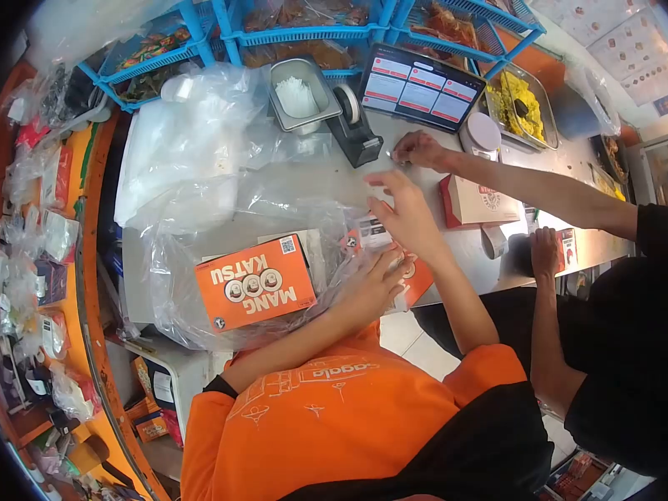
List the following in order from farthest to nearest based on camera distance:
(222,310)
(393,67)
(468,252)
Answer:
(468,252)
(393,67)
(222,310)

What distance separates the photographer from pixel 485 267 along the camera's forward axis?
1.657ft

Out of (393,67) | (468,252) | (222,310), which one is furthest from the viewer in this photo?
(468,252)

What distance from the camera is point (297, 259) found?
371 mm

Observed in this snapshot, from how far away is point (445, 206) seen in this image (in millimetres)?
503

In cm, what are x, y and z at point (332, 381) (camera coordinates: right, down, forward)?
(-0.3, 14.0, 25.2)

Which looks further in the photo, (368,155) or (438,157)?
(368,155)

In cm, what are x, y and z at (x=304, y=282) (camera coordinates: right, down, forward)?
(-4.3, 4.6, 37.0)

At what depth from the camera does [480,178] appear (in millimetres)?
377

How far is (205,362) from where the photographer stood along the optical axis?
1.00 meters

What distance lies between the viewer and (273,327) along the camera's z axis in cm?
36.4

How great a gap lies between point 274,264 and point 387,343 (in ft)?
3.77

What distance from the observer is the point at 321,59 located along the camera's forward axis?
0.51 m

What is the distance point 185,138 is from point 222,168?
0.368 ft

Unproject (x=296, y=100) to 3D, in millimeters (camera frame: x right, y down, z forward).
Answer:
(-80, -305, 458)

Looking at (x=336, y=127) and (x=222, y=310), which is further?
(x=336, y=127)

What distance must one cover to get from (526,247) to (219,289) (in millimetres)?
684

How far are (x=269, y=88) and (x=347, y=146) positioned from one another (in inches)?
7.63

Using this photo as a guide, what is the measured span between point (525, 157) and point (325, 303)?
67.0 cm

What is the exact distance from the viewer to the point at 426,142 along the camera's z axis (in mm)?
419

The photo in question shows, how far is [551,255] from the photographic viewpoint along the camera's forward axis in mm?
422

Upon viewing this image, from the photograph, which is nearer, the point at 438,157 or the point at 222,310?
the point at 222,310

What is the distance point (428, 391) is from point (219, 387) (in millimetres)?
276
